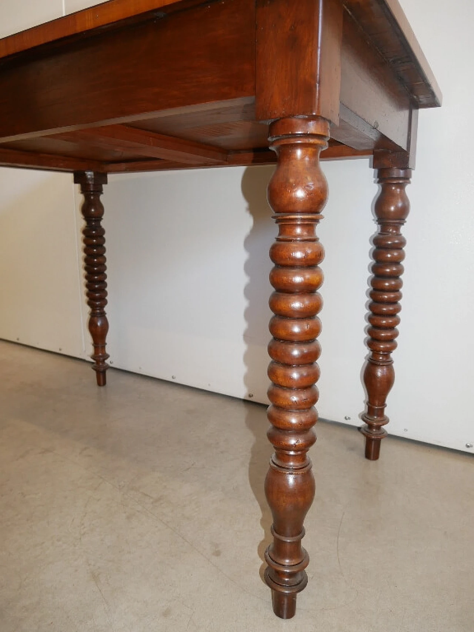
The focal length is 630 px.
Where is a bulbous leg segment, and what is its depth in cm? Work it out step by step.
Position in the image: (295, 349)
Edges: (287, 618), (303, 117)
Size in the image = √((303 − 287)² + (618 − 117)²) = 501 px
Real size ≈ 58.0 cm
Distance from the camera = focal length × real size ÷ size in the image = 630 × 58.0 ÷ 501 = 72.9 cm
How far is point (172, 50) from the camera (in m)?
0.716
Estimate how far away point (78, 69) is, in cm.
79.2
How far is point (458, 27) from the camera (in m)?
1.076
